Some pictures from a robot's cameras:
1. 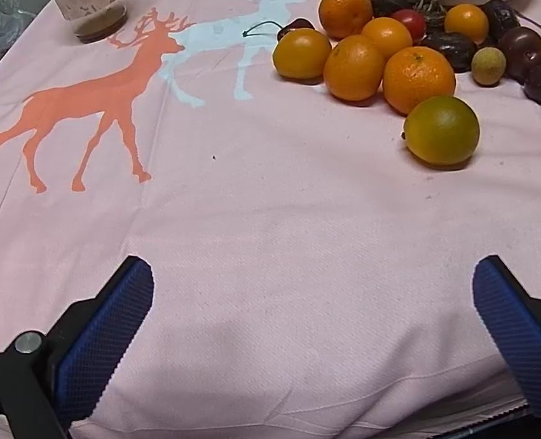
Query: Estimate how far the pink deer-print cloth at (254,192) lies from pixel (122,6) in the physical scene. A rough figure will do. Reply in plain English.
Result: Taking depth into account, pixel (122,6) and the pink deer-print cloth at (254,192) are 30 centimetres apart.
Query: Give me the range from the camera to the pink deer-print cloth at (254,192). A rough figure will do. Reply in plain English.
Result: From the viewpoint of this photo, the pink deer-print cloth at (254,192) is 21 centimetres away.
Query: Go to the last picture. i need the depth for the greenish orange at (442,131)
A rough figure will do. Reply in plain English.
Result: The distance from the camera to the greenish orange at (442,131) comes out to 18 centimetres.
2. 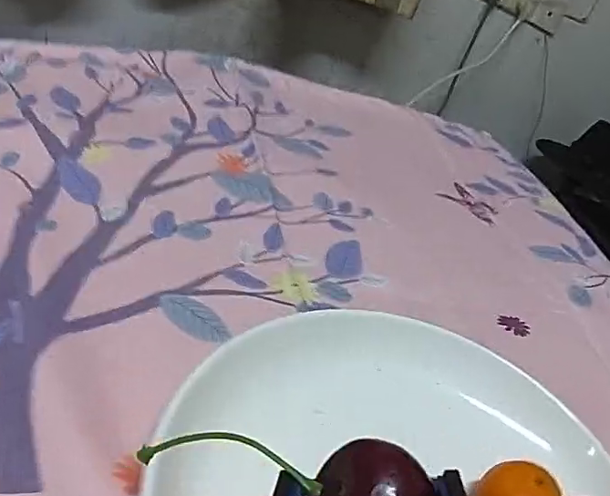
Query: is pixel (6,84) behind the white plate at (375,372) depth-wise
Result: yes
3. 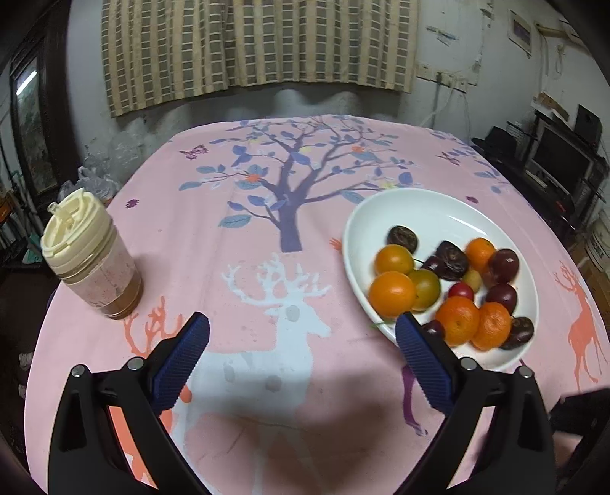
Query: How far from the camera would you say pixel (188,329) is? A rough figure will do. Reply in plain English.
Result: The distance from the camera to pixel (188,329) comes out to 9 centimetres.
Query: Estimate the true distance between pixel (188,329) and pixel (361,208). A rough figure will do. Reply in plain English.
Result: Measured point to point, pixel (188,329) and pixel (361,208) are 22 centimetres apart.
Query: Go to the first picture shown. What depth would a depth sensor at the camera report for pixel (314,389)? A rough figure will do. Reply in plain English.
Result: The distance from the camera to pixel (314,389) is 14 centimetres.
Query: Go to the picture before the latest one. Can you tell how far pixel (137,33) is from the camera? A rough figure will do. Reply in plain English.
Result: Along the camera's viewing axis, pixel (137,33) is 97 centimetres out.
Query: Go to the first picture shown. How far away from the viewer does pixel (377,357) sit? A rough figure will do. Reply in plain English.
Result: The depth of pixel (377,357) is 14 centimetres.
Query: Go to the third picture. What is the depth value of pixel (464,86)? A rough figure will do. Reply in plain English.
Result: Looking through the camera, pixel (464,86) is about 80 centimetres away.
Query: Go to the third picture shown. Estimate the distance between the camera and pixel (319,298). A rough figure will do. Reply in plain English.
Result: Pixel (319,298) has a depth from the camera of 22 centimetres.
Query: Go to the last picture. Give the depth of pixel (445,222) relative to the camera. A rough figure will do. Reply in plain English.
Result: Relative to the camera, pixel (445,222) sits at a depth of 28 centimetres.
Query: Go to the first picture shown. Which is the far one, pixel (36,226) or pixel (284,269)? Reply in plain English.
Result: Of pixel (36,226) and pixel (284,269), the more remote from the camera is pixel (36,226).
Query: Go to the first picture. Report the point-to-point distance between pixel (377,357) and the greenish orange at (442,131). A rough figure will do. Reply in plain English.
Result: In the real scene, pixel (377,357) and the greenish orange at (442,131) are separated by 11 centimetres, point to point.
